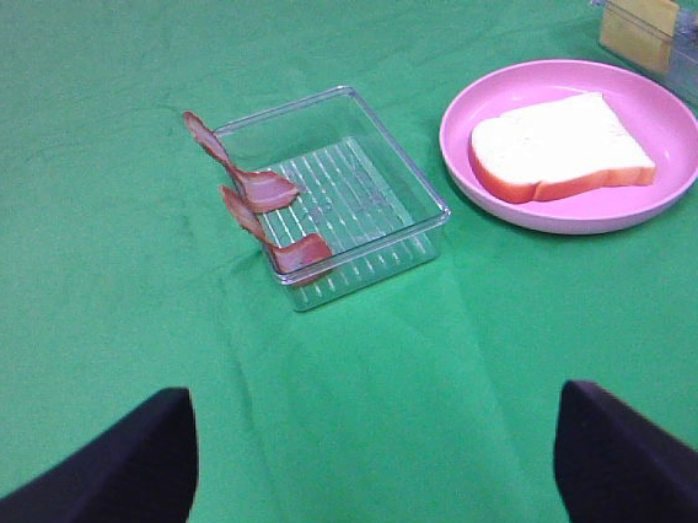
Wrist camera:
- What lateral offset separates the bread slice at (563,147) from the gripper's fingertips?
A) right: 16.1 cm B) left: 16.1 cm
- A
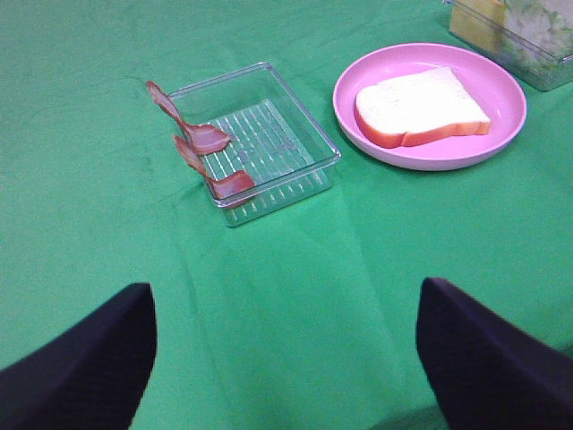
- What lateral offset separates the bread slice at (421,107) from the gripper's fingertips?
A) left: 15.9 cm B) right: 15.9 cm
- B
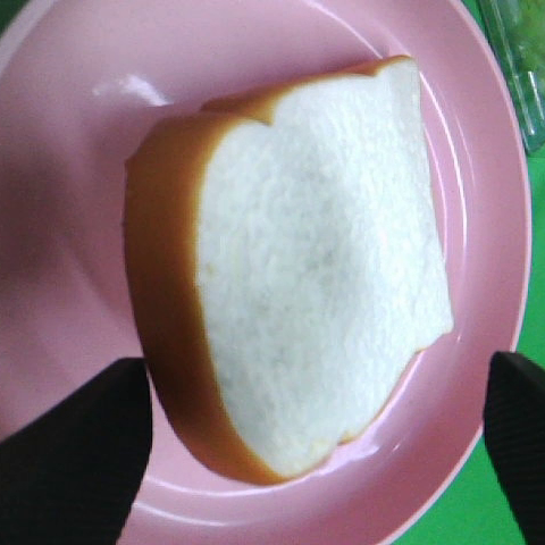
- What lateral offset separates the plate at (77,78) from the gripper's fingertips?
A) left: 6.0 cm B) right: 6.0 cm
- A
